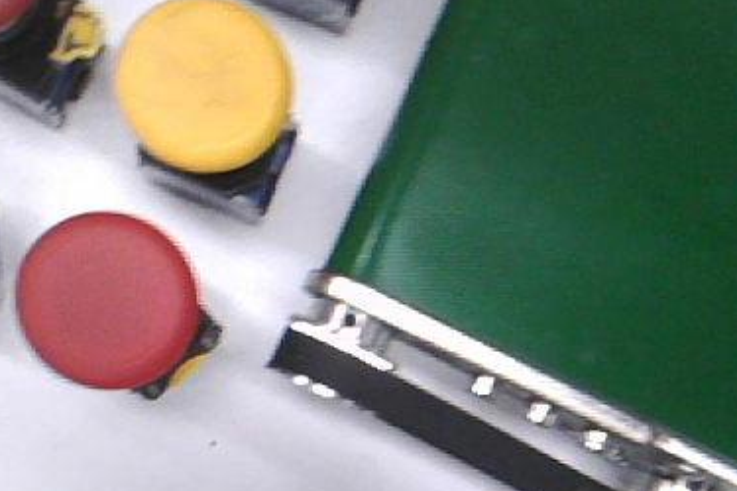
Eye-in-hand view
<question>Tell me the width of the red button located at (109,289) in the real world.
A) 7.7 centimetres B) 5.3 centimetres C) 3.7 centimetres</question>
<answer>C</answer>
